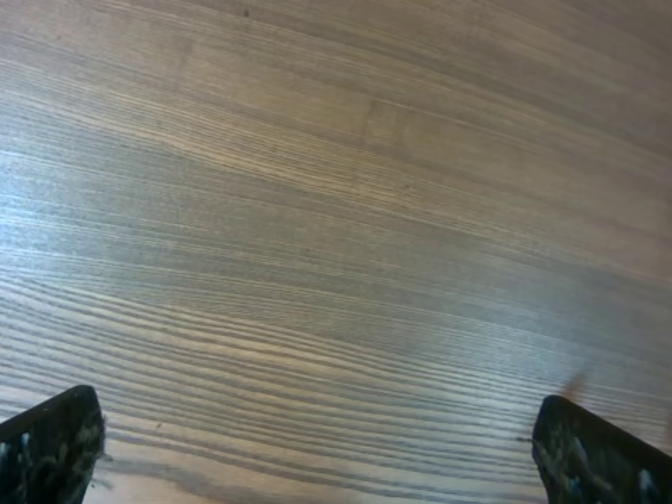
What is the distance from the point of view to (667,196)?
522mm

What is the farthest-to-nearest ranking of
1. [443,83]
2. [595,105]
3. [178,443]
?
1. [595,105]
2. [443,83]
3. [178,443]

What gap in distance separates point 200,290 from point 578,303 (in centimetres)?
37.2

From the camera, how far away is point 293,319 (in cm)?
37.7

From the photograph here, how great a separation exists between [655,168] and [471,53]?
0.844 feet

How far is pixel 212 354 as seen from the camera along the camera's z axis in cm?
35.5

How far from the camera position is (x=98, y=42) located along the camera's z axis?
356mm

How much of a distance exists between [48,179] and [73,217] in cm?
3.4

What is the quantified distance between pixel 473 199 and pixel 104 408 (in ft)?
1.198

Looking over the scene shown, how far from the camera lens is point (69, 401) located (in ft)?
0.271

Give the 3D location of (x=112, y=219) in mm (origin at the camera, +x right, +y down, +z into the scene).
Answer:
(-172, -25, 344)

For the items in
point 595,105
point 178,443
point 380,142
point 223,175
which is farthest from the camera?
point 595,105

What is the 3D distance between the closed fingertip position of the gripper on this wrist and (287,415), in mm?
292

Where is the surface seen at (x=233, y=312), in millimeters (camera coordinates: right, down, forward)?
(-83, 49, 363)

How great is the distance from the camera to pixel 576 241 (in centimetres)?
47.5

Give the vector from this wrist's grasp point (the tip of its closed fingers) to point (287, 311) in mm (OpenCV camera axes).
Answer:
(-37, 15, 282)

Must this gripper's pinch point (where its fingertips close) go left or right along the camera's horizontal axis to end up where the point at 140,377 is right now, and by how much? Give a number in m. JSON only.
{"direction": "left", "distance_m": 0.144}

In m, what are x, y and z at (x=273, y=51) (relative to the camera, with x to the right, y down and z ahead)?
(-0.055, -0.177, 0.399)

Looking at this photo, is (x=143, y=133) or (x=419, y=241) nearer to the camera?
(x=143, y=133)

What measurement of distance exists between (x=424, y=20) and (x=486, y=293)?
0.902ft

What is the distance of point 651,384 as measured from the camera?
48.4 cm

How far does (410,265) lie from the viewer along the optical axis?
1.363 ft

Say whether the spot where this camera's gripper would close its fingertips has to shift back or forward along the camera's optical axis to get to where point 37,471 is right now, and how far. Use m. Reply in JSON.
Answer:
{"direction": "back", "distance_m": 0.021}

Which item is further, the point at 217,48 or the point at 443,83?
the point at 443,83

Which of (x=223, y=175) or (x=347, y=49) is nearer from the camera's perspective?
(x=223, y=175)

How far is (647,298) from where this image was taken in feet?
1.627

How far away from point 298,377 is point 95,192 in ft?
0.709
